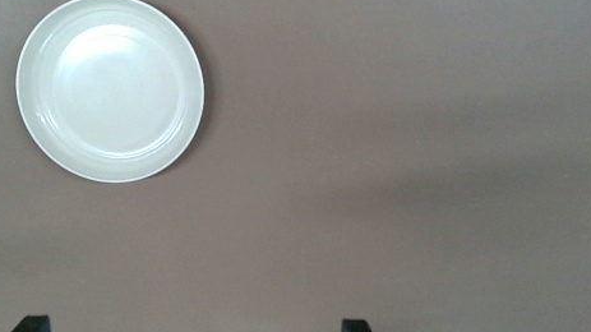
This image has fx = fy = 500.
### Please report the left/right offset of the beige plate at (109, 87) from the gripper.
Roughly 121 millimeters left for the beige plate at (109, 87).

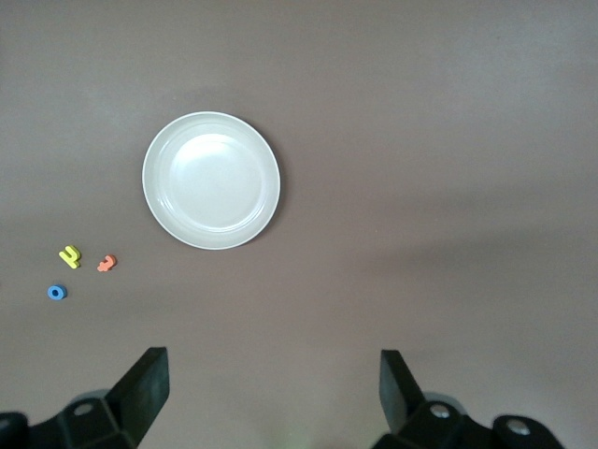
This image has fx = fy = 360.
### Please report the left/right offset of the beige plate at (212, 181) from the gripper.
Roughly 118 millimeters left for the beige plate at (212, 181).

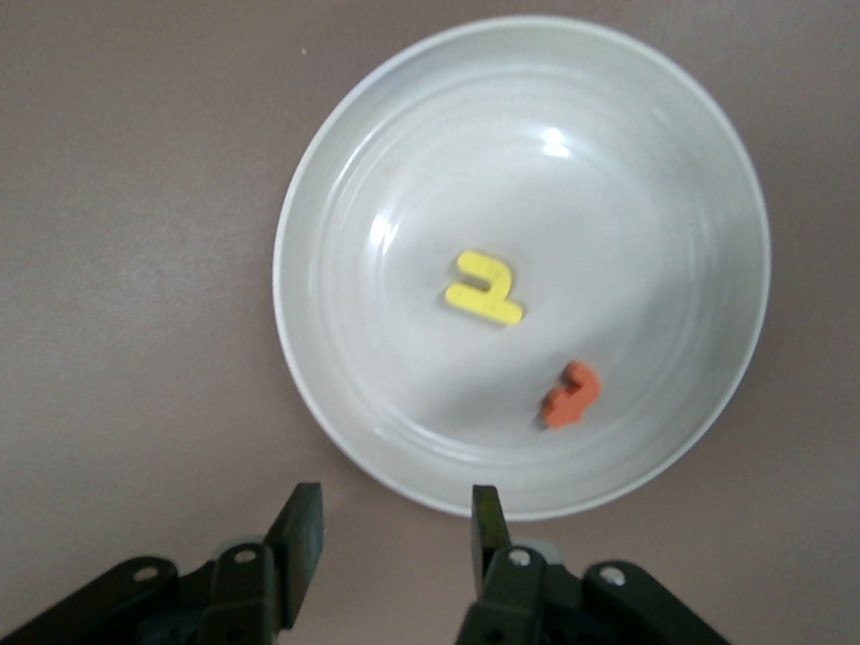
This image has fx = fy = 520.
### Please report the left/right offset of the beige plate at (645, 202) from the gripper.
Roughly 102 millimeters right for the beige plate at (645, 202).

